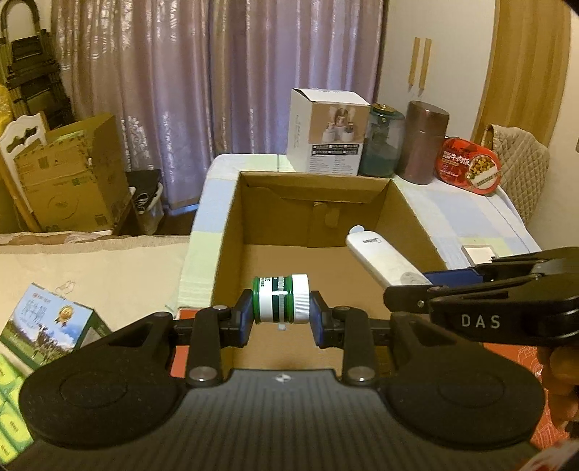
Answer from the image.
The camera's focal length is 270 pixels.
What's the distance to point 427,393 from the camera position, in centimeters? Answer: 4.7
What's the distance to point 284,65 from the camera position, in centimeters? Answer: 119.8
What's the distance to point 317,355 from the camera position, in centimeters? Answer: 28.6
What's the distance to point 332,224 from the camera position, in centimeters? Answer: 39.1
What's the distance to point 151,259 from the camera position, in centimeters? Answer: 73.9
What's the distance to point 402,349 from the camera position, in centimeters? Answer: 7.3
